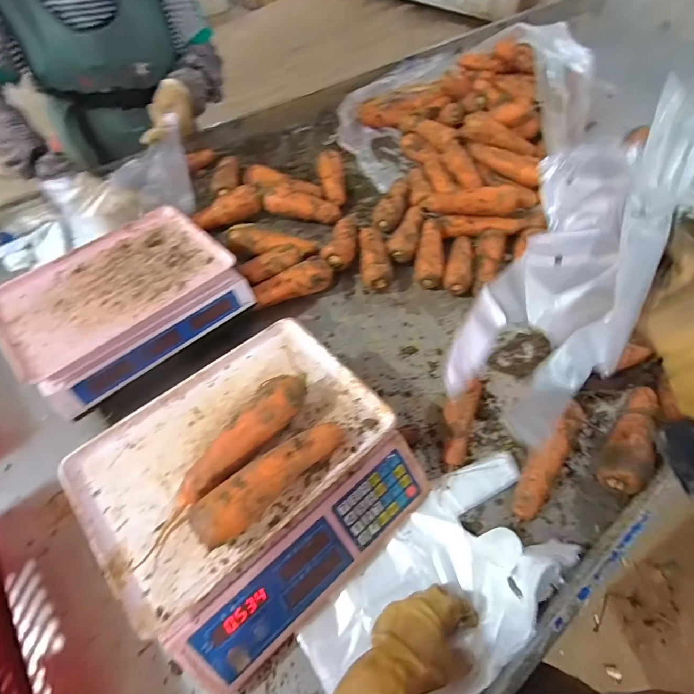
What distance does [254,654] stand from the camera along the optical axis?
0.42m

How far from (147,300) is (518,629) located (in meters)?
0.66

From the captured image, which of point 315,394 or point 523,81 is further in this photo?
point 523,81

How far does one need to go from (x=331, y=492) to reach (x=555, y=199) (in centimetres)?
40.1

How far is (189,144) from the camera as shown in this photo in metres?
1.11

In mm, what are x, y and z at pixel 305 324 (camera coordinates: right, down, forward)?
(-78, -42, 756)

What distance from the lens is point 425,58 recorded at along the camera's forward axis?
117.5 centimetres

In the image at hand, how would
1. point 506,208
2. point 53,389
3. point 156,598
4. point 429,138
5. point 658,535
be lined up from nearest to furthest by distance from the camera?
point 156,598 → point 53,389 → point 506,208 → point 429,138 → point 658,535

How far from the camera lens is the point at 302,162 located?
1.04 meters

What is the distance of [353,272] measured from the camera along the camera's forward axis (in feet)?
2.69

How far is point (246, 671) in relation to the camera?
42.0cm

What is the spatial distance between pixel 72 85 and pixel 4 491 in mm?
816

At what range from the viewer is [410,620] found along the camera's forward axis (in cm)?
39.8

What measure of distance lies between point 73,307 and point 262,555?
0.49 meters

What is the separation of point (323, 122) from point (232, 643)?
1375 mm

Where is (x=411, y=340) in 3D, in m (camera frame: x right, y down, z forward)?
(0.118, -0.012, 0.717)

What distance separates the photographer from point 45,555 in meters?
0.53

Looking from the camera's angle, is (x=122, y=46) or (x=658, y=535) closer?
(x=122, y=46)

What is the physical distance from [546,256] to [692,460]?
224mm

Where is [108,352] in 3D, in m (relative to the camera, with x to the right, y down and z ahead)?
(-0.348, 0.009, 0.588)

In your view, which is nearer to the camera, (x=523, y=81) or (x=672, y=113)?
(x=672, y=113)

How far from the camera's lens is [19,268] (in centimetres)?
87.7

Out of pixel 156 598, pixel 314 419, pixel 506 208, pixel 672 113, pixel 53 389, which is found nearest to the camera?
pixel 672 113
